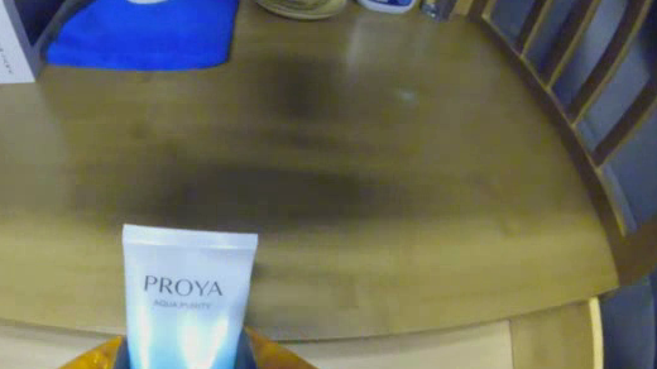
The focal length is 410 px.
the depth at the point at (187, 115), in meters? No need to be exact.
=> Roughly 0.23 m.
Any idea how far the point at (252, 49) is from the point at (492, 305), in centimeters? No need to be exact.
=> It comes to 25 cm.
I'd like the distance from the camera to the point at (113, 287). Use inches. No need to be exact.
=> Close to 6 in.
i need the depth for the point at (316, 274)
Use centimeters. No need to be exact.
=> 19 cm, roughly.
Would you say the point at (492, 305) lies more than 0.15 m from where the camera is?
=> yes
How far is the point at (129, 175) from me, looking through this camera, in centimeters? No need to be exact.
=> 20 cm.
